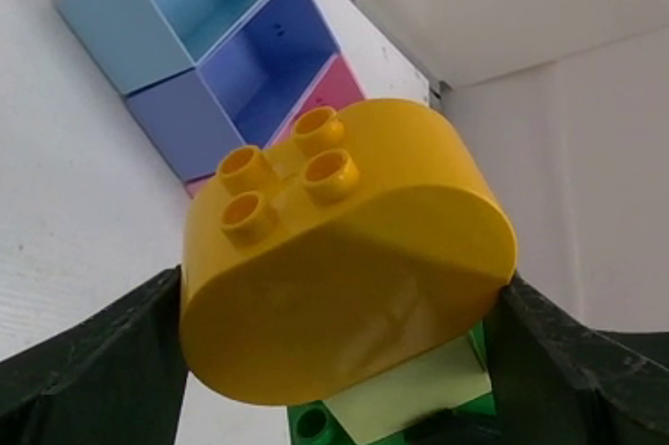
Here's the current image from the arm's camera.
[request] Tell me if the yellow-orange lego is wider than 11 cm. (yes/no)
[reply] no
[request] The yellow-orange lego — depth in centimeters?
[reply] 11.8
